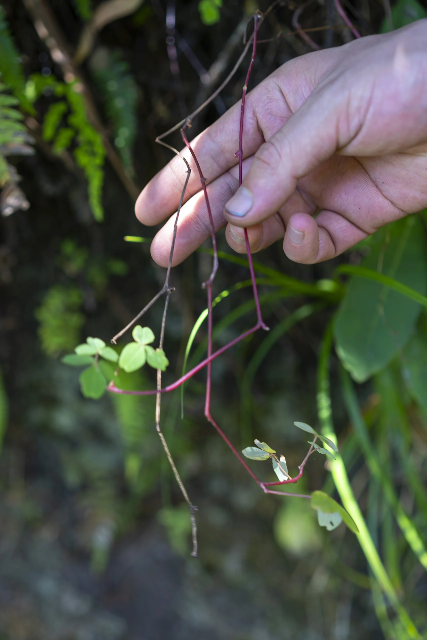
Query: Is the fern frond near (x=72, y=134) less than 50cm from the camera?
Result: Yes.
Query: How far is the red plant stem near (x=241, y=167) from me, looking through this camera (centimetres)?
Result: 18.2cm.
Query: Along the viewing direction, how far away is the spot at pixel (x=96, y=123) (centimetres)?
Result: 25.9cm.
